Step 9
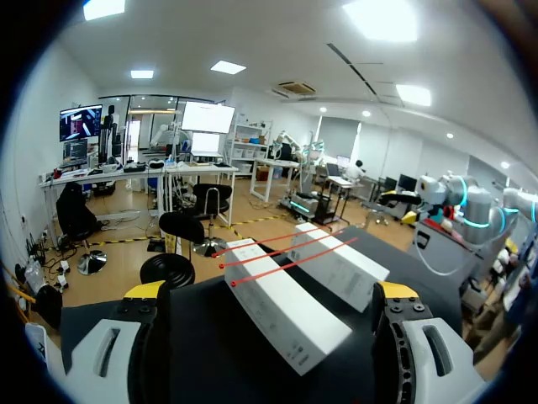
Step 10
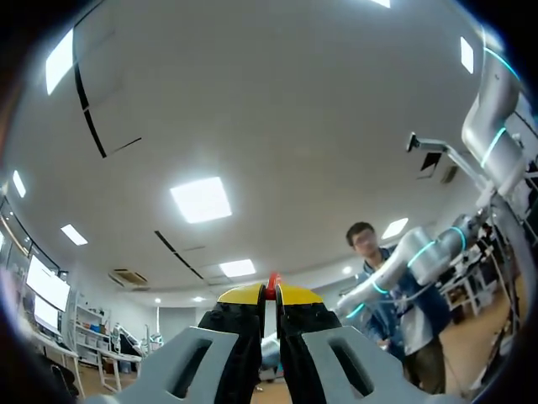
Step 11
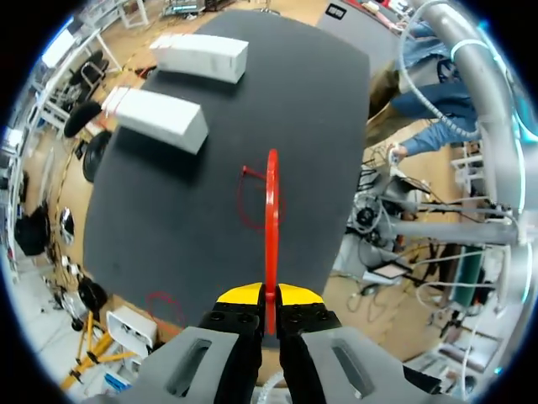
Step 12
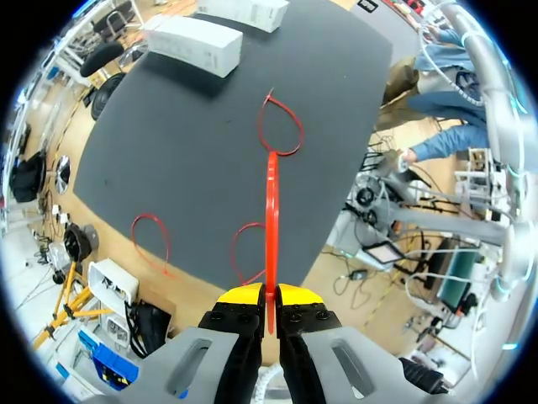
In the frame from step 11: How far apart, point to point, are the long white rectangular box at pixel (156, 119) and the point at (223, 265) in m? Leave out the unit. 0.33
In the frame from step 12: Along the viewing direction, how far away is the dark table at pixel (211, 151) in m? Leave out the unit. 0.33
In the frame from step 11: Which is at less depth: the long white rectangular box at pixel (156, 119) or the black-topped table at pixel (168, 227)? long white rectangular box
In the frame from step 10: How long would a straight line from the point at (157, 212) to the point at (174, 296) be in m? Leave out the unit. 3.18
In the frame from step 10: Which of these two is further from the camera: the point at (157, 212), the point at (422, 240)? point at (157, 212)
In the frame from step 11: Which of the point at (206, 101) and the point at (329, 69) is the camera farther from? point at (329, 69)
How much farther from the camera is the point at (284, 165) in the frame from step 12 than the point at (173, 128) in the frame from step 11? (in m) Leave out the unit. 0.12
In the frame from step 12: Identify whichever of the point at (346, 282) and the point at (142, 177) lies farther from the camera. point at (346, 282)
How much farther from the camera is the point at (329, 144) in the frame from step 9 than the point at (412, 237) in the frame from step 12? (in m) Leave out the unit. 4.51
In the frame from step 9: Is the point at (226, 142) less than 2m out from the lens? no
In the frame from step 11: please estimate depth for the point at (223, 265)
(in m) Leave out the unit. 0.36
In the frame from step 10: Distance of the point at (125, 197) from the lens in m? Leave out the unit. 1.58
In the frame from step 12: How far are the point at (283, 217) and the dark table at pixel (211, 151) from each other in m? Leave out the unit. 0.20
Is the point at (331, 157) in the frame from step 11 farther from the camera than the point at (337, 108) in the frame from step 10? no
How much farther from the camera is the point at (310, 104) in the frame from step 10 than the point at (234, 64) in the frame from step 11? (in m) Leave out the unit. 1.07
